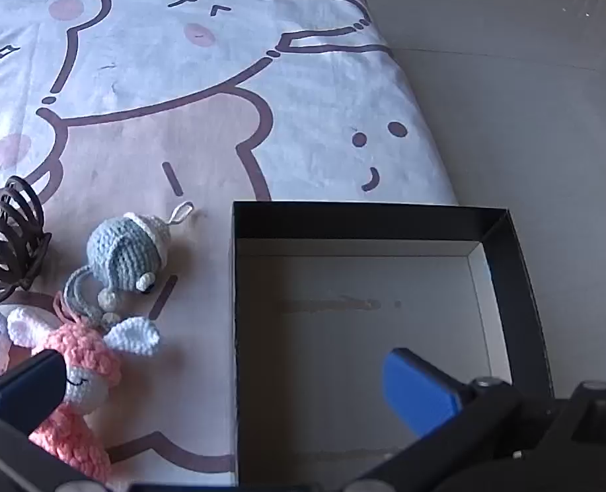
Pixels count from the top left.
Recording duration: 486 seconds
Give me the depth of the spot at (x=284, y=316).

Approximately 340 millimeters.

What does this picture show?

A gripper is held over a surface covered with a cartoon-print cloth, with crochet toys on the left and an open, empty black-rimmed box on the right.

Would the spot at (x=359, y=242) be farther from the viewpoint than the bed at (x=153, y=71)?

No

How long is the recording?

486 seconds

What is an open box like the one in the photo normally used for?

Holding or storing things

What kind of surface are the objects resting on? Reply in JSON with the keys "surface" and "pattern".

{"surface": "cloth", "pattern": "cartoon print"}

